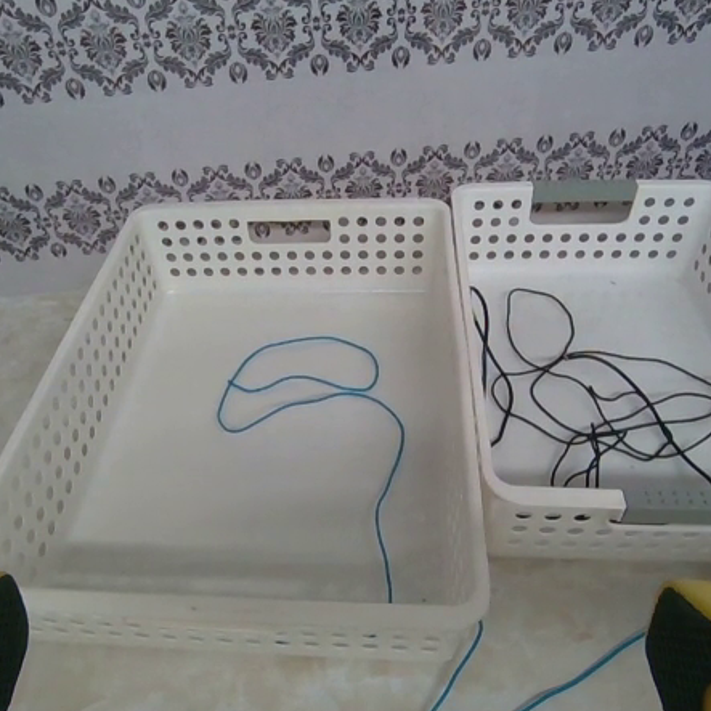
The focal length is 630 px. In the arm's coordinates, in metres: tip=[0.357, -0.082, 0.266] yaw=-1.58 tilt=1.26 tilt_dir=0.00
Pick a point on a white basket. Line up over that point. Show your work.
White basket: at (145, 525)
Where the gripper would land: below the image
Error right in the image ≈ -0.129 m
Error up in the image ≈ 0.178 m
Image right, in the arm's axes = (cos(yaw), sin(yaw)) = (cos(-1.58), sin(-1.58)) = (-0.009, -1.000)
Image up, in the arm's axes = (-sin(yaw), cos(yaw)) = (1.000, -0.009)
Move = error right * image right + error up * image up = -0.129 * (-0.009, -1.000) + 0.178 * (1.000, -0.009) = (0.179, 0.127) m
Target = tip + move = (0.357, -0.082) + (0.179, 0.127) = (0.536, 0.045) m
Distance to move = sqrt(0.179^2 + 0.127^2) = 0.219 m
Lined up already (within 0.02 m)? 0.219 >= 0.02, so no
